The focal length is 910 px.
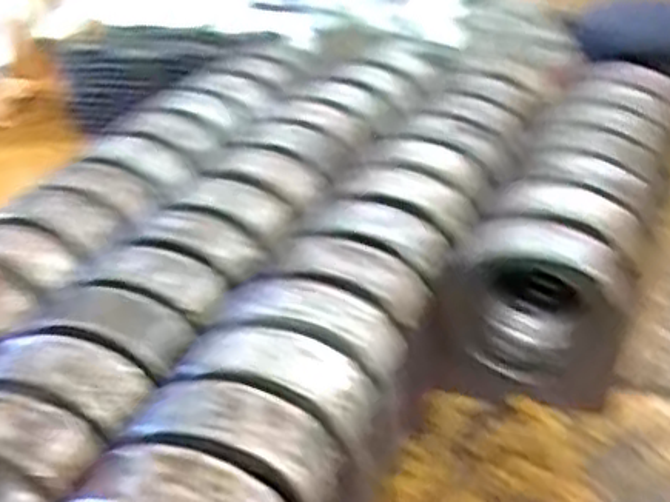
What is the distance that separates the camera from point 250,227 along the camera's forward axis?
126.3cm

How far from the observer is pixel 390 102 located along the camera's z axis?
1.567 meters

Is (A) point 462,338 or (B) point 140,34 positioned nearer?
(A) point 462,338

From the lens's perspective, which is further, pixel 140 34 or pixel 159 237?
pixel 140 34

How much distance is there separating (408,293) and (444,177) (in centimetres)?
26.6

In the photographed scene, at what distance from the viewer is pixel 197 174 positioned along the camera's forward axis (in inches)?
52.46

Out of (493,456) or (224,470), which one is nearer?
(224,470)

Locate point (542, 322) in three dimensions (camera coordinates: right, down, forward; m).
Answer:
(0.280, 0.096, 1.219)

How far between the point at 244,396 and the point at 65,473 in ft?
0.634

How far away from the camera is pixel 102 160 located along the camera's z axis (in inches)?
54.40

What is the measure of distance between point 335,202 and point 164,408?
411 millimetres

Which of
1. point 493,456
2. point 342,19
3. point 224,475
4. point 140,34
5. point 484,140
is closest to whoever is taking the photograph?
point 224,475

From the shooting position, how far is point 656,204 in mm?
1490

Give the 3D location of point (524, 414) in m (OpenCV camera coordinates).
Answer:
(0.247, 0.214, 1.180)

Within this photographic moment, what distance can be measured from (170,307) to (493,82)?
71.9 cm

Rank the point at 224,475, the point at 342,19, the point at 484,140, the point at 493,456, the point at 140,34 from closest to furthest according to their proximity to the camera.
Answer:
the point at 224,475
the point at 493,456
the point at 484,140
the point at 140,34
the point at 342,19

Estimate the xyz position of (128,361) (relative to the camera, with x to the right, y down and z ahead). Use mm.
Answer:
(-230, 123, 1016)

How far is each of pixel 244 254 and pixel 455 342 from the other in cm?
30.0

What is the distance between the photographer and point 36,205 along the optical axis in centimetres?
127.1

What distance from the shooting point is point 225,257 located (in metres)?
1.188

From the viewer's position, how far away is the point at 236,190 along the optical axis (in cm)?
132.6

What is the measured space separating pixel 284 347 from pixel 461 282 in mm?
268

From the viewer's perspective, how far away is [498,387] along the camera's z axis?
119.3 cm
